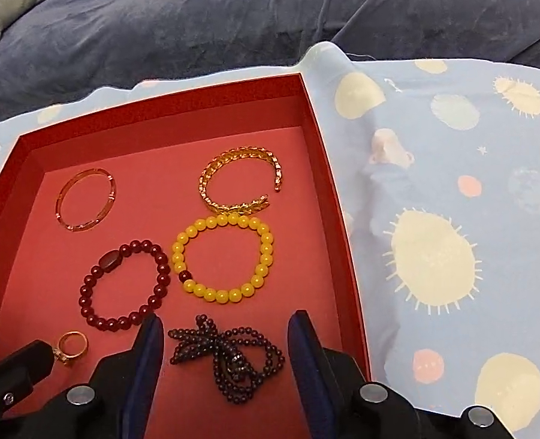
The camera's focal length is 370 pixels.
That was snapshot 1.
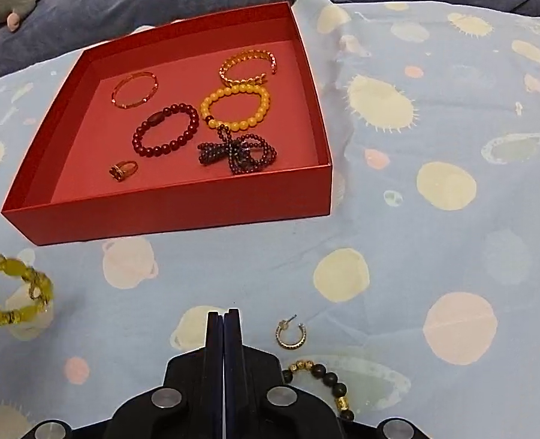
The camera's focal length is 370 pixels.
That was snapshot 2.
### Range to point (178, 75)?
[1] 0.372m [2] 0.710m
1

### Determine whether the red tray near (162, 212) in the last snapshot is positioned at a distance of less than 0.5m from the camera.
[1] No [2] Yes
2

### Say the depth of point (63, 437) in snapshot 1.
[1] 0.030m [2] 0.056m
2

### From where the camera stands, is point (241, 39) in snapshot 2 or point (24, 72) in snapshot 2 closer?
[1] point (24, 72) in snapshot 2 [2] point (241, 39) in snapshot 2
2

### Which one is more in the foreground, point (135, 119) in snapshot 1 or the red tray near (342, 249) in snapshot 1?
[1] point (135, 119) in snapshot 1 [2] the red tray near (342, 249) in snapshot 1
2

